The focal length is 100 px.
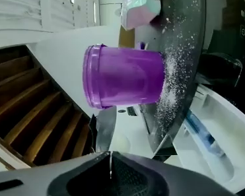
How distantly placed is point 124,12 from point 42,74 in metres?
1.81

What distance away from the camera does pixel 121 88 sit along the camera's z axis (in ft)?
0.67

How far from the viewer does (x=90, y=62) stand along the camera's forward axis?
7.14 inches

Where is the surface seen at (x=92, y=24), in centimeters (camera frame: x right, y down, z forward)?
(-133.3, -347.3, 396.6)

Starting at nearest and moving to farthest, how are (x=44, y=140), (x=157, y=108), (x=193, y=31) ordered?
(x=193, y=31)
(x=157, y=108)
(x=44, y=140)

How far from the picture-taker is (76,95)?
164.3 centimetres

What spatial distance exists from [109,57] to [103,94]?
0.08 metres

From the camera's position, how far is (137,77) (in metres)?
0.20

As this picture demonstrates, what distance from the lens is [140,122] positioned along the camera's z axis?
1.741ft

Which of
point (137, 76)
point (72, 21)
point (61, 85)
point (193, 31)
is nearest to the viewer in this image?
point (193, 31)

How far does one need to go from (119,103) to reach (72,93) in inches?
64.33

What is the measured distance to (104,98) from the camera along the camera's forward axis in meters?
0.21

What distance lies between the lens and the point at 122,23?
281 millimetres

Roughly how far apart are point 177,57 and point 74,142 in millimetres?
1635

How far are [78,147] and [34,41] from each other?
1929mm

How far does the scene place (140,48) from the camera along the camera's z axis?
364 mm

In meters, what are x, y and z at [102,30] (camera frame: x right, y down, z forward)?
(-0.294, -1.041, 1.368)

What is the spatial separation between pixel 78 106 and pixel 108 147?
145.9 cm

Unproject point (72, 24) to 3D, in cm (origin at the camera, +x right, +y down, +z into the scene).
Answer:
(-169.6, -264.9, 283.8)

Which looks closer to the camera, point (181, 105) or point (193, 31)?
point (193, 31)

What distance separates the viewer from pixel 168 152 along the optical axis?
0.23 meters

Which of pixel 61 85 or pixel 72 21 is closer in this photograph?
pixel 61 85

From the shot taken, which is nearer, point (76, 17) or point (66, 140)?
point (66, 140)
